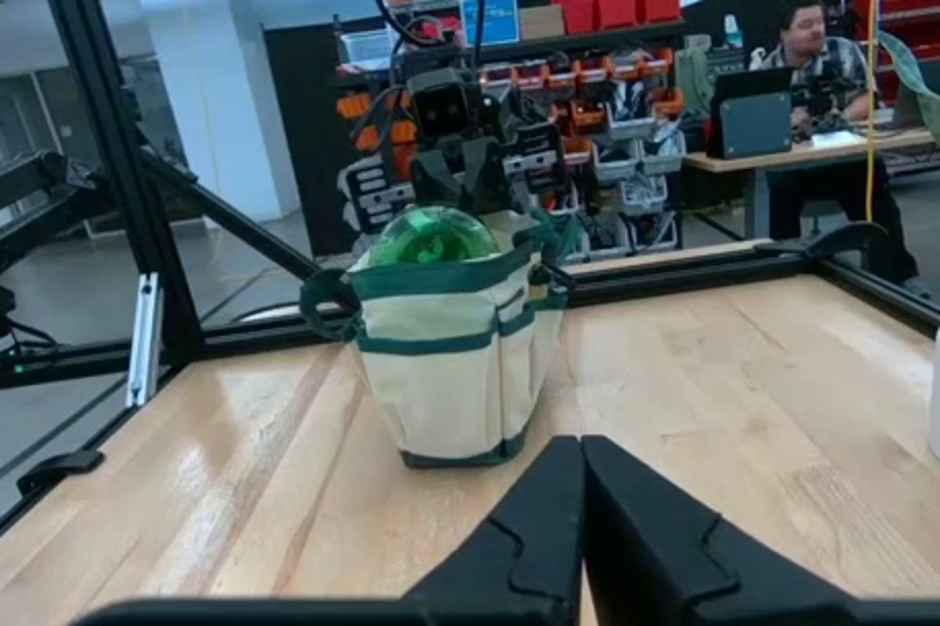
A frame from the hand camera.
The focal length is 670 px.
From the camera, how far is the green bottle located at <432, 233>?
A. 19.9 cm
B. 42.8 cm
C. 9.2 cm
B.

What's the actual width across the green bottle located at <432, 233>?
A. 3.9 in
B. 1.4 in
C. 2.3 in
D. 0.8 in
B.

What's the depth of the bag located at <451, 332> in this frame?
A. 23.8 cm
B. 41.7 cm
B.

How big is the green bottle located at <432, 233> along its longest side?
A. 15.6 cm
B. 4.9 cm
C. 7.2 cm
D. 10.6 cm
C.

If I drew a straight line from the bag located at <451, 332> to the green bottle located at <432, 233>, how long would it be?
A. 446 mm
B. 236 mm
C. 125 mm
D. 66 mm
D.

